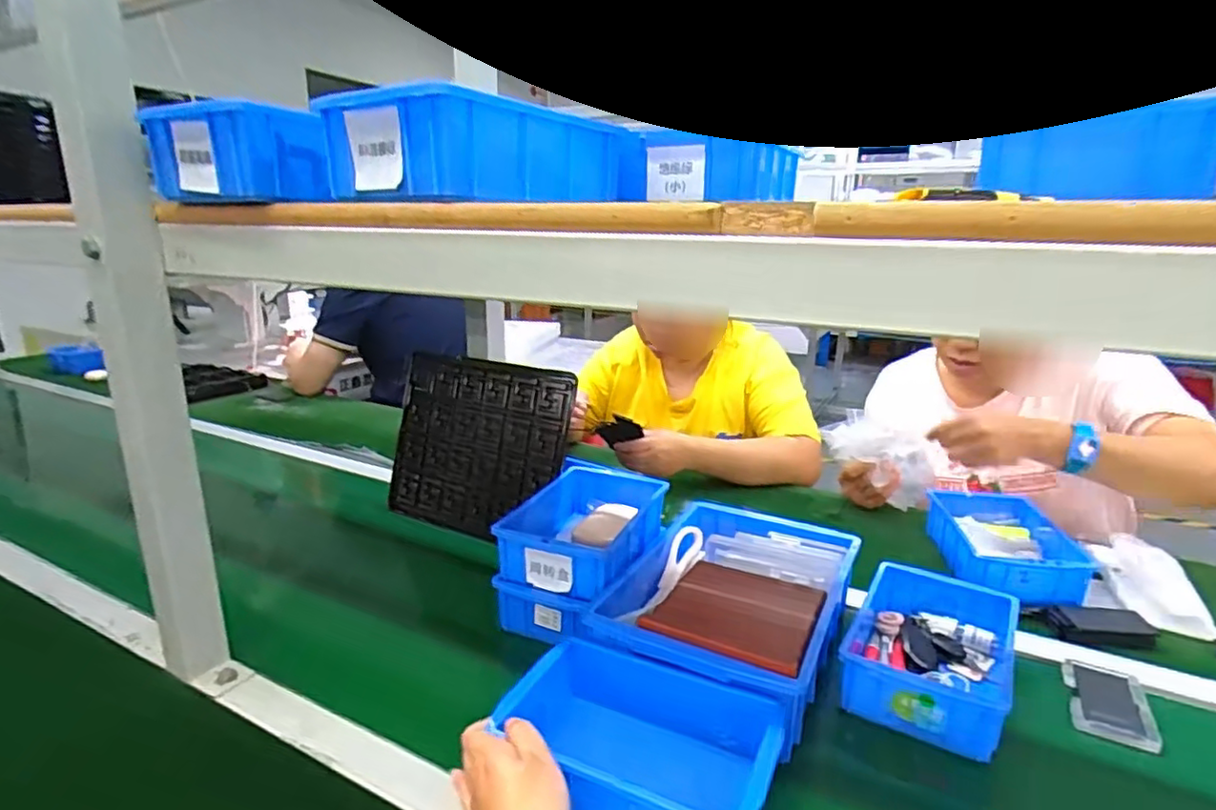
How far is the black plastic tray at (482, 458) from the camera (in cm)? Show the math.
Edges: (498, 361), (469, 536)
Actual size ≈ 25.0 cm
Apparent size = sqrt((498 - 469)^2 + (536 - 361)^2) = 177 px
Focal length ≈ 640 px
Distance = focal length * actual size / apparent size = 640 * 25.0 / 177 = 90.4 cm
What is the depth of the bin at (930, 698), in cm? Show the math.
Edges: (841, 640), (1013, 698)
Actual size ≈ 17.7 cm
Apparent size = sqrt((1013 - 841)^2 + (698 - 640)^2) = 182 px
Distance = focal length * actual size / apparent size = 640 * 17.7 / 182 = 62.2 cm
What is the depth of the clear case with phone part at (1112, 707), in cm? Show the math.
Edges: (1063, 663), (1161, 753)
Actual size ≈ 12.4 cm
Apparent size = sqrt((1161 - 1063)^2 + (753 - 663)^2) = 133 px
Distance = focal length * actual size / apparent size = 640 * 12.4 / 133 = 59.7 cm
